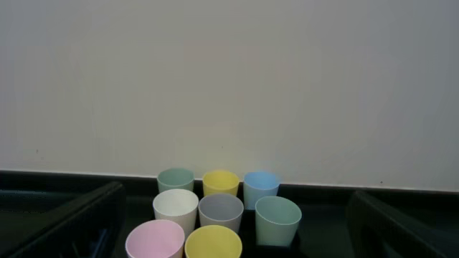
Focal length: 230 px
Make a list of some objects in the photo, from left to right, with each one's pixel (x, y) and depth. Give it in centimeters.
pink cup: [159, 238], 33.6 cm
green cup: [171, 178], 49.6 cm
white cup: [179, 206], 41.2 cm
yellow cup: [210, 241], 33.3 cm
yellow cup: [215, 181], 49.2 cm
gray cup: [226, 210], 41.1 cm
blue cup: [258, 185], 50.5 cm
blue cup: [277, 218], 41.3 cm

